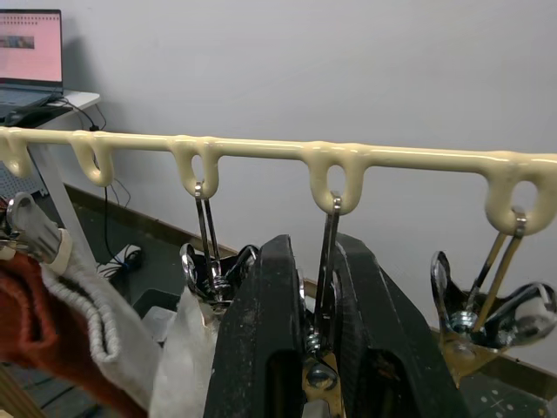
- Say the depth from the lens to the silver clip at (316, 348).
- 85 millimeters.
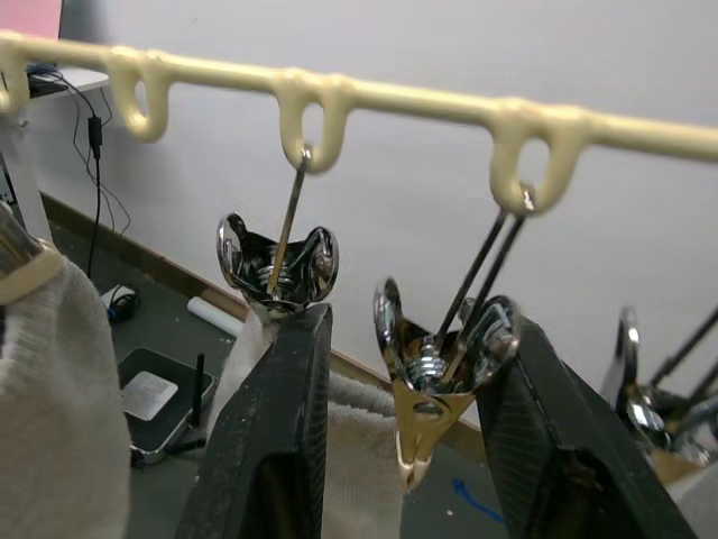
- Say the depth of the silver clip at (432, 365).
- 86 millimeters.
